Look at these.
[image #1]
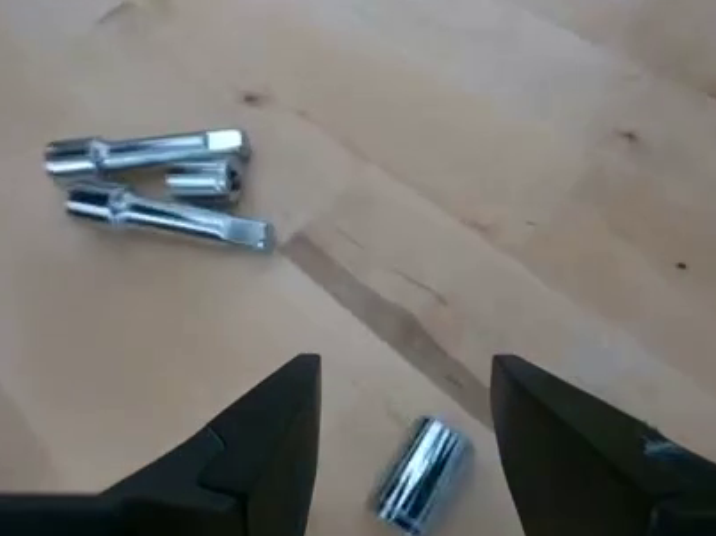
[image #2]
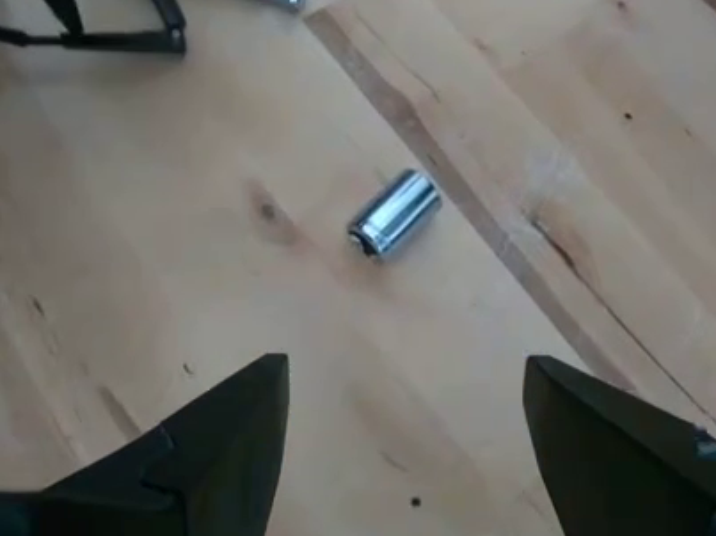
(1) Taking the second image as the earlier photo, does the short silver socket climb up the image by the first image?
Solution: no
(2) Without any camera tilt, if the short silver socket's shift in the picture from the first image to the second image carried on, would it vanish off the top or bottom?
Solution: top
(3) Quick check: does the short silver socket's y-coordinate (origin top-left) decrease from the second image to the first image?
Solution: no
